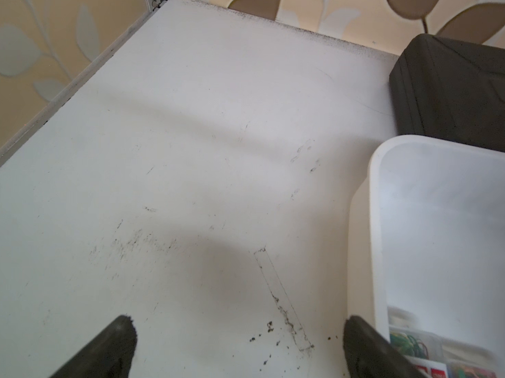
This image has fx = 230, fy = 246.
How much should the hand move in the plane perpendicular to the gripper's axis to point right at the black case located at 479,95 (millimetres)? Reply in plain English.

You'd go 254 millimeters to the right and 71 millimeters up.

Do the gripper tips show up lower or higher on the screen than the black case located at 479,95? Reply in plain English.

The gripper tips are lower in the 2D image.

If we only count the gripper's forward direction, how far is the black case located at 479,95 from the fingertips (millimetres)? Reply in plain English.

The black case located at 479,95: 201 millimeters.

